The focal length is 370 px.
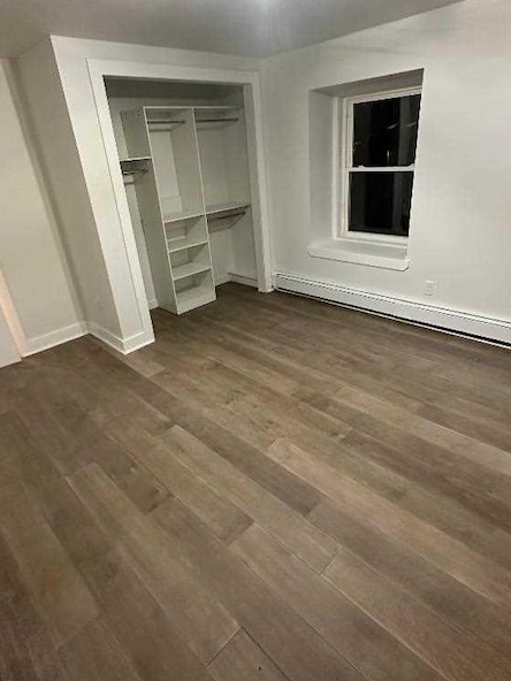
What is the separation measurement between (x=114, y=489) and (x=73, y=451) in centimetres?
46

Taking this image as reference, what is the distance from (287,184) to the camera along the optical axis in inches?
153

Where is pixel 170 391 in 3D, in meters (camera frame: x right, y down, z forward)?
(-0.62, 0.37, 2.74)

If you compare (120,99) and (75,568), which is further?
(120,99)

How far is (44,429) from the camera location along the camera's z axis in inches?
96.8

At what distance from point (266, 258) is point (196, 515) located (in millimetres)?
3130

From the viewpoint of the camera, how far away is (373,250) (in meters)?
3.72

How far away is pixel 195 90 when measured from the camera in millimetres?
3856

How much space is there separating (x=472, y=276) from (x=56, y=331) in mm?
3707

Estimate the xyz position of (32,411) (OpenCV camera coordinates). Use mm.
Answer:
(-1570, 491, 2650)

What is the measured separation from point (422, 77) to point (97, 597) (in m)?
3.73

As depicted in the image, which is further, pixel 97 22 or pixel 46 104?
pixel 46 104

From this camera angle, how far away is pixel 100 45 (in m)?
2.58

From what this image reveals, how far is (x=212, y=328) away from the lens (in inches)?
145

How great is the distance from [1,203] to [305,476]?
3209mm

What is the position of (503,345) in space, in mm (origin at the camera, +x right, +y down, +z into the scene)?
(1927, 32, 2925)

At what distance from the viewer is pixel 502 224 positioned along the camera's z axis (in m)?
2.67

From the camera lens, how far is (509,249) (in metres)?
2.69

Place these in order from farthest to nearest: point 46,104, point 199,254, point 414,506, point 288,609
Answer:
point 199,254, point 46,104, point 414,506, point 288,609

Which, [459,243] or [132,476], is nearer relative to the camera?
[132,476]

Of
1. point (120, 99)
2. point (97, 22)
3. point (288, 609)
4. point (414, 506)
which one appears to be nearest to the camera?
point (288, 609)

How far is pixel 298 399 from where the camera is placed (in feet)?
8.33

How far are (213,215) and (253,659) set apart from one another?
4069 millimetres
